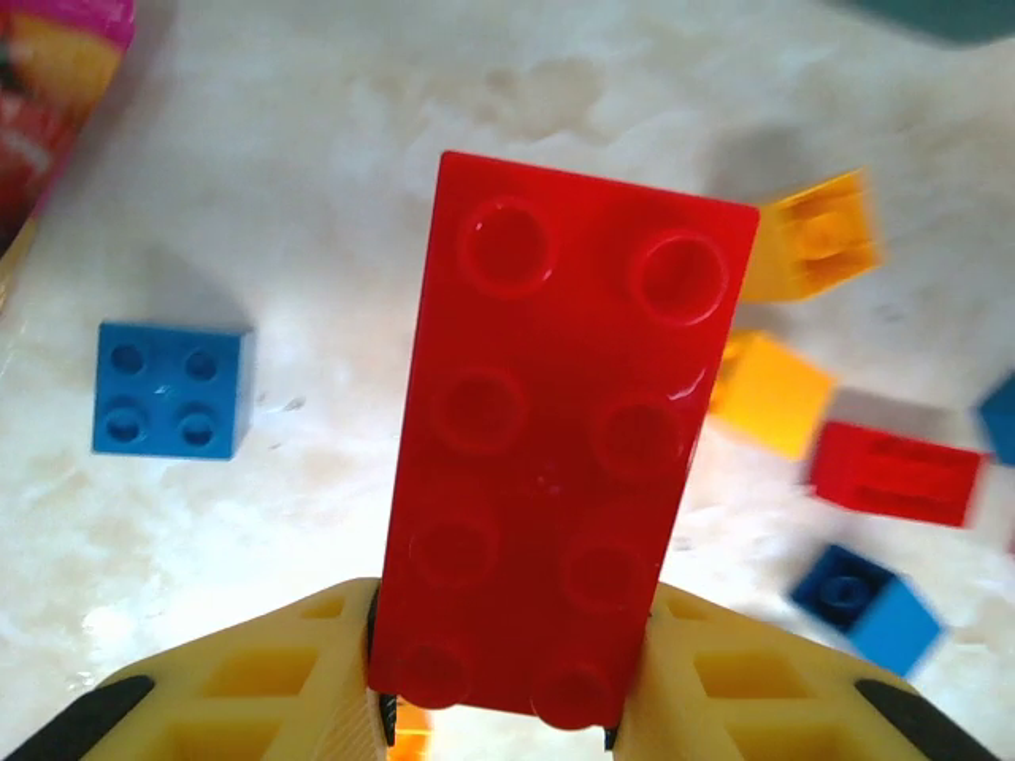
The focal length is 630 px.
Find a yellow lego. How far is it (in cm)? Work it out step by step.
Pixel: (773, 397)
Endpoints: (747, 435), (791, 352)
Span in the image = sqrt((791 - 747)**2 + (435 - 352)**2) = 94 px
Physical span ~ 3.1 cm
Distance = focal length * physical span / span in the image = 630 * 3.1 / 94 = 20.8 cm
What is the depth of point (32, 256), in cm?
17.1
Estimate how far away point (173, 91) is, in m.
0.17
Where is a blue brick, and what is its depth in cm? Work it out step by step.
Pixel: (175, 387)
Endpoints: (169, 455), (177, 329)
Span in the image = sqrt((177 - 169)**2 + (455 - 329)**2) = 126 px
Physical span ~ 3.1 cm
Distance = focal length * physical span / span in the image = 630 * 3.1 / 126 = 15.5 cm
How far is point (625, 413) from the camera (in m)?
0.07
